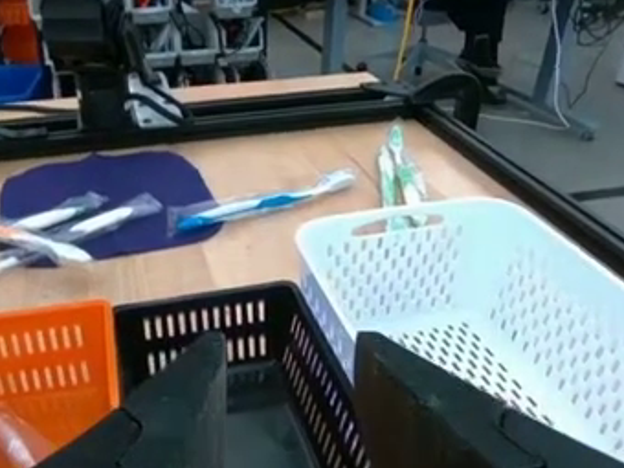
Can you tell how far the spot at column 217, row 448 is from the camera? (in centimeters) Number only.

8.3

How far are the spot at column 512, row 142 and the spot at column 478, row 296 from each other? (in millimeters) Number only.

2663

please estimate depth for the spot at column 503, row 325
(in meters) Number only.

0.395

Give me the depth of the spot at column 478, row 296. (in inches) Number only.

16.2

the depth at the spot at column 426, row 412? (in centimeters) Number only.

7.5

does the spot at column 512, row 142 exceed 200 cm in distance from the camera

Yes

